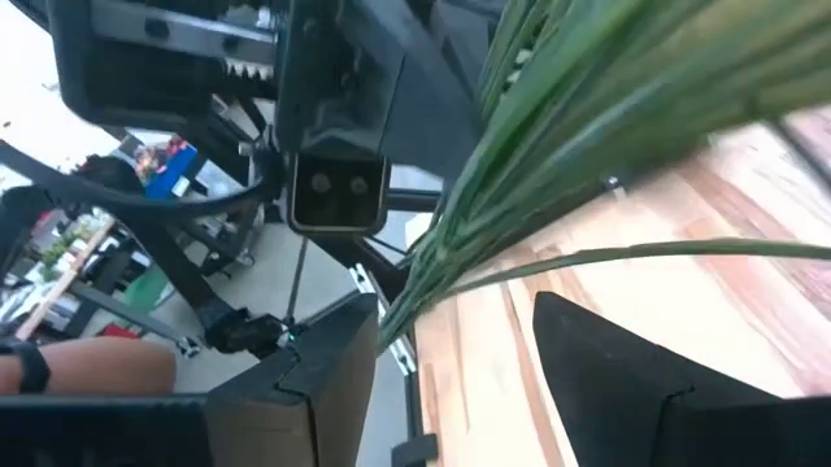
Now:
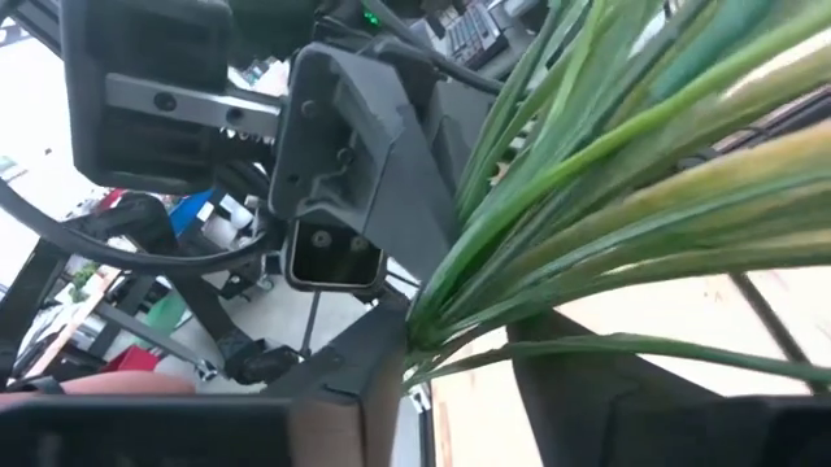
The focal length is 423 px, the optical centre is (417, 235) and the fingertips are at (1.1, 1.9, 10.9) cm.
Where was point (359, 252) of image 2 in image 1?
[358, 195]
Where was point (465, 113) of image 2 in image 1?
[468, 28]
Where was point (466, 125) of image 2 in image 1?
[470, 38]
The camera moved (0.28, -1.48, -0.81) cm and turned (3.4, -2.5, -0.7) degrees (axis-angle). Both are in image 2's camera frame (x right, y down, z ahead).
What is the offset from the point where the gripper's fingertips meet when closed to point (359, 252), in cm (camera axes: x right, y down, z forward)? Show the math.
In image 1: (358, 195)
Lens distortion: small
With the camera's turn undone = (358, 195) rotated by (-3.4, 2.5, 0.7) degrees = (377, 220)
Shift in y = 220 - 252 = -32 px
Pixels from centre = 220 - 235 = -15 px
Depth = (focal length × move down - pixels from centre × move ahead) / shift = (423 × (-1.48) - (-15) × (-0.81)) / (-32) = (-626.04 - 12.15) / (-32) = -638.19 / (-32) = 19.9 cm
Right of the camera = (x - centre x) × depth / focal length = (359 - 417) × 19.9 / 423 = -2.7 cm
Down from the camera = (y - centre y) × depth / focal length = (252 - 235) × 19.9 / 423 = 0.8 cm
Offset = (right, down, depth) - fingertips = (-2.7, 0.8, 19.9) - (1.1, 1.9, 10.9) = (-3.8, -1.1, 9.0) cm
Between the fingers? no
